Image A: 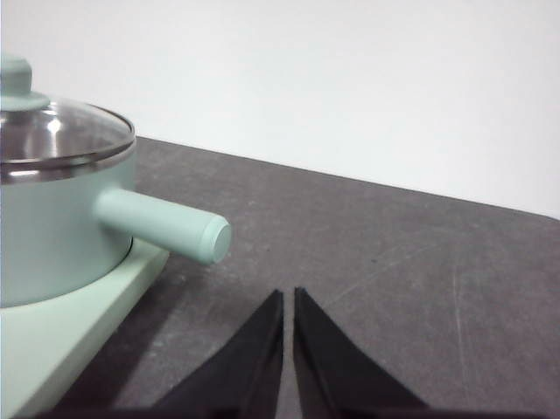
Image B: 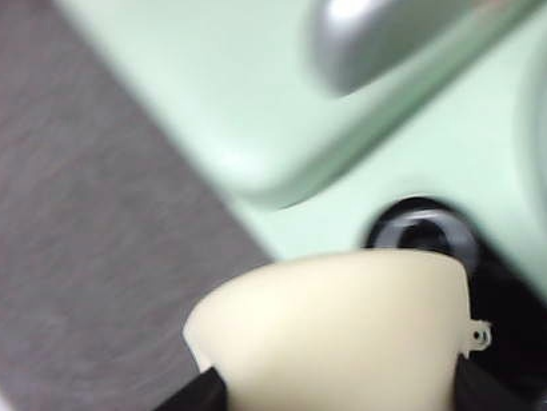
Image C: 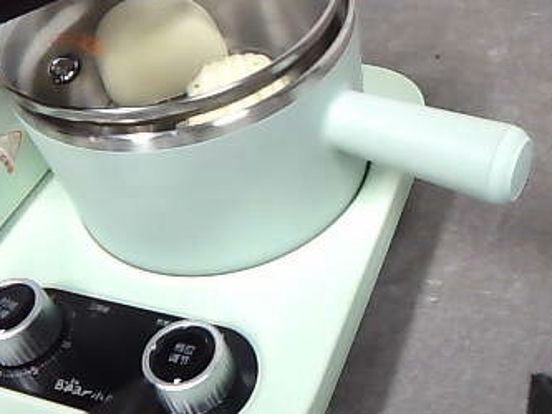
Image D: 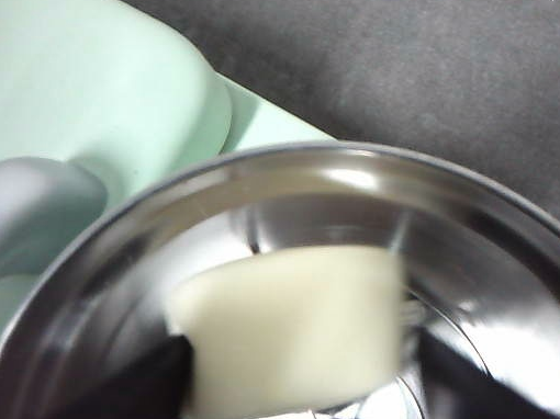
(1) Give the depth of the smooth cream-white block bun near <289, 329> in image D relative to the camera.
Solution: 12.1 centimeters
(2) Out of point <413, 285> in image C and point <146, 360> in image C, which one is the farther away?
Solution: Point <413, 285> in image C
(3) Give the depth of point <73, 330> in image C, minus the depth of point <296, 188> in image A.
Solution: -30.3 centimeters
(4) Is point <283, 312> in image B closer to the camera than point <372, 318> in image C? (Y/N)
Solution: Y
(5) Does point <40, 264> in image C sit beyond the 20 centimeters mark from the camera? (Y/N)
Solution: Y
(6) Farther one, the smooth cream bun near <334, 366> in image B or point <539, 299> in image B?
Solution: Point <539, 299> in image B
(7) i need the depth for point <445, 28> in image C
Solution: 53.1 centimeters
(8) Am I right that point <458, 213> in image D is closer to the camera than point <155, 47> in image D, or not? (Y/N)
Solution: Y
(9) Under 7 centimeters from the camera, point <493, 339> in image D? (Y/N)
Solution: N
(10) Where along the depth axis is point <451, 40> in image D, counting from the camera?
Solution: 25.2 centimeters
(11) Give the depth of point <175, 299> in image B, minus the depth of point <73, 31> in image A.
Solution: -38.8 centimeters
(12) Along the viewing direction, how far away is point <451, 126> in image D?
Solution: 24.5 centimeters
